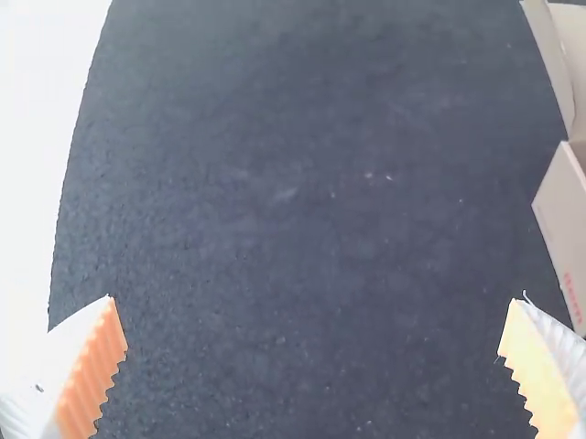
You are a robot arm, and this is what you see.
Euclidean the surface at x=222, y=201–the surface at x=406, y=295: 168 mm
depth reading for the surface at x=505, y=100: 462 mm
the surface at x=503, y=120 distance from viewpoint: 448 mm
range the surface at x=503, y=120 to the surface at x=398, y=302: 217 mm
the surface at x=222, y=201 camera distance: 414 mm
